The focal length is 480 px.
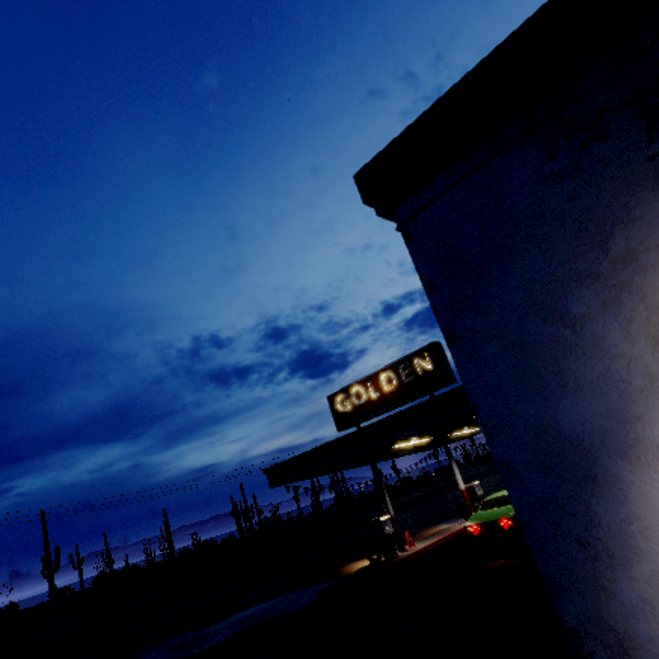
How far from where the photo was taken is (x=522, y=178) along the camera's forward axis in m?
2.05

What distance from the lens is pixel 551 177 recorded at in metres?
1.98

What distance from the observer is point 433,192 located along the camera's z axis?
2311mm

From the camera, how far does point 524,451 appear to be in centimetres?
196

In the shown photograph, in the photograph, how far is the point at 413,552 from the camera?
726 inches

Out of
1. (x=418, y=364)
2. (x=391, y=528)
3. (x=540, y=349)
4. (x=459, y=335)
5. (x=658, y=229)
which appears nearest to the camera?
(x=658, y=229)

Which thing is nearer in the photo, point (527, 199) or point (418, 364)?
point (527, 199)

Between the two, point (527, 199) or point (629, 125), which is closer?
point (629, 125)

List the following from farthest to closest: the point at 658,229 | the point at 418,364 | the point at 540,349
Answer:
the point at 418,364 → the point at 540,349 → the point at 658,229

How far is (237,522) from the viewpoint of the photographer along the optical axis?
6804 cm

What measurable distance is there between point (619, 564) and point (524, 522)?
0.33m

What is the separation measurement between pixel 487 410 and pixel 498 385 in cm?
12

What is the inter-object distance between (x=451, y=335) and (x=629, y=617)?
1.20 metres

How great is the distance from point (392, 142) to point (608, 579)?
201 centimetres

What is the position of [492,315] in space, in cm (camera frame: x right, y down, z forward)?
(69, -5, 209)

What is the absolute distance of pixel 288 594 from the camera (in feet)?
58.3

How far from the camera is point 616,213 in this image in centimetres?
182

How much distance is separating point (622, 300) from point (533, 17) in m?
1.14

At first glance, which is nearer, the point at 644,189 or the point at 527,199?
the point at 644,189

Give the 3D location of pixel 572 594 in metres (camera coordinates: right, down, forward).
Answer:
(0.91, 1.00, 1.81)

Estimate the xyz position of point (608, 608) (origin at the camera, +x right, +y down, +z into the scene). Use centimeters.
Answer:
(100, 100, 174)

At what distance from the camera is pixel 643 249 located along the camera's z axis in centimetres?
176

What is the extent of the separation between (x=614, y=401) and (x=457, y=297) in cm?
73
